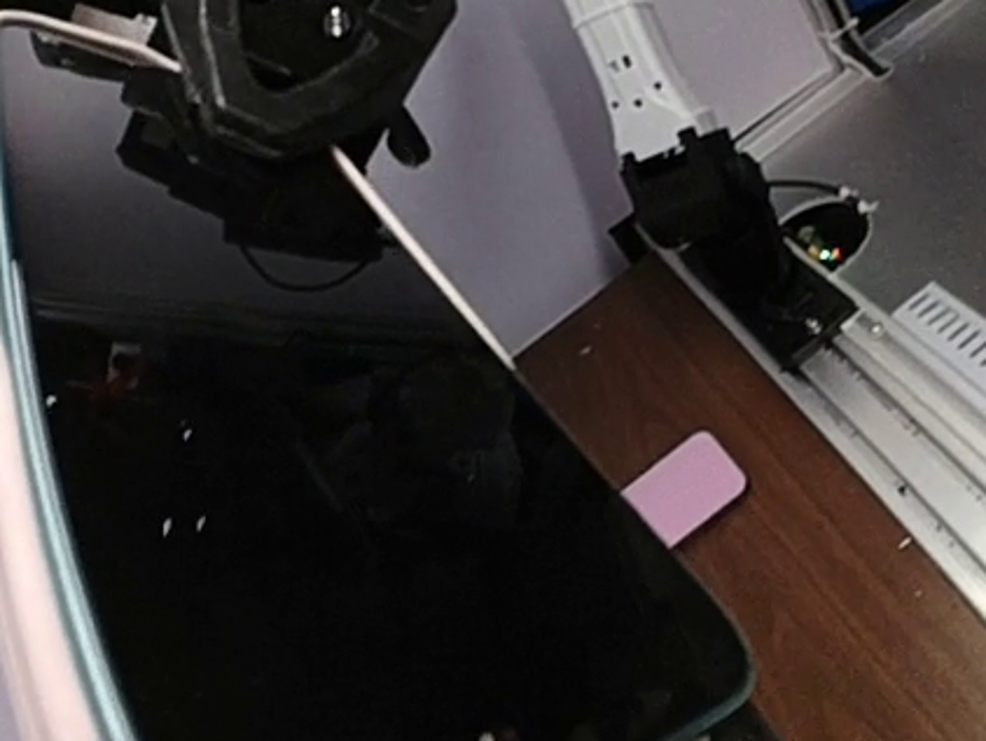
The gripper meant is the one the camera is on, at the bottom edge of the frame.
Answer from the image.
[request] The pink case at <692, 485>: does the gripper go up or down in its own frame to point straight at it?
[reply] Move the gripper down.
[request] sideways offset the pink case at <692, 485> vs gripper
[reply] 0.068 m to the right, more or less.
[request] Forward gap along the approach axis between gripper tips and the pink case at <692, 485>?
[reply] That'd be 0.358 m.
